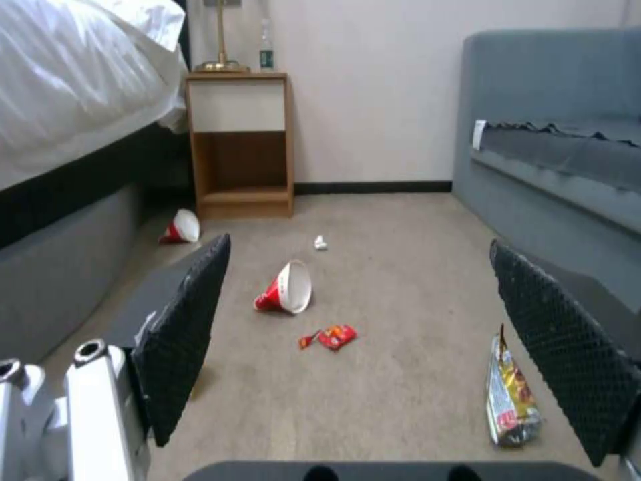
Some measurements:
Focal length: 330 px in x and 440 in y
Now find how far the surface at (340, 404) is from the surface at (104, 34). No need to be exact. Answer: Roughly 83 cm.
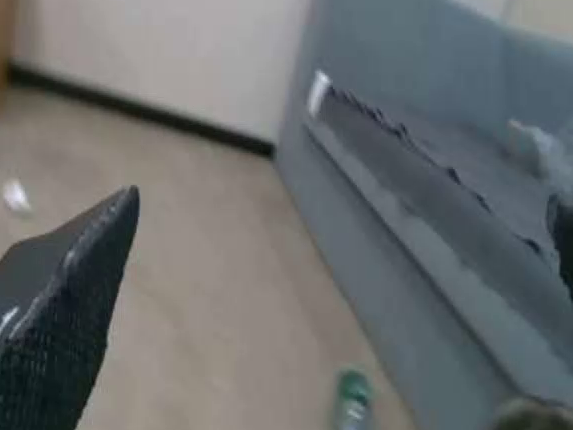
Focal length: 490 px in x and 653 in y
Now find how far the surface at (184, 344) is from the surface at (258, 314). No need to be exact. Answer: Roughly 18 cm.
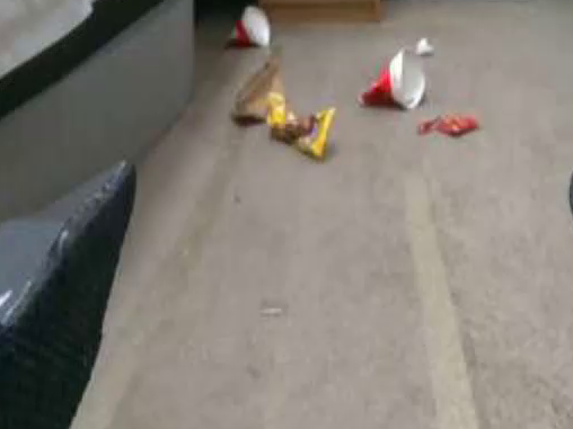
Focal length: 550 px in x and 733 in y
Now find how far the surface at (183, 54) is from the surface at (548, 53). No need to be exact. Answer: Roughly 92 cm.
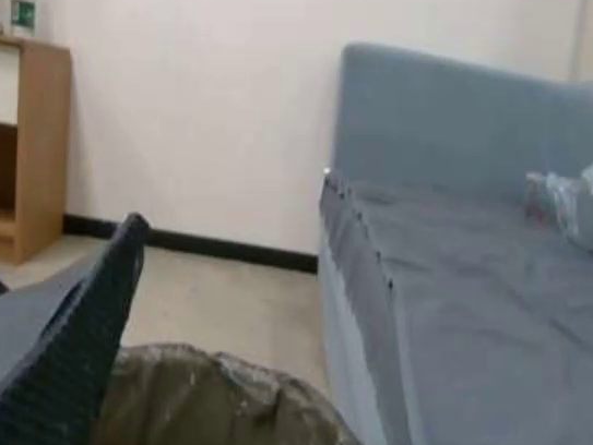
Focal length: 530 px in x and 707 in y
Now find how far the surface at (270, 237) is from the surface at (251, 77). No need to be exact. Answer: Roughly 37 cm.
